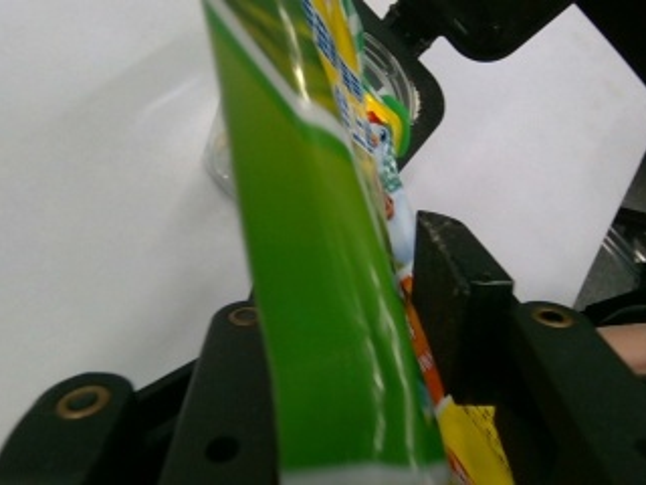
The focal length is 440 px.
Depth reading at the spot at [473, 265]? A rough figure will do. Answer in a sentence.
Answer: As far as I can tell, the spot at [473, 265] is 8 cm from the camera.
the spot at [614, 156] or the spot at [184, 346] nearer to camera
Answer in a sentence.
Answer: Of the two, the spot at [614, 156] and the spot at [184, 346], the one nearest the camera is the spot at [184, 346].
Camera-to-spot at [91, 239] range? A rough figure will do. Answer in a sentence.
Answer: As far as I can tell, the spot at [91, 239] is 20 cm from the camera.
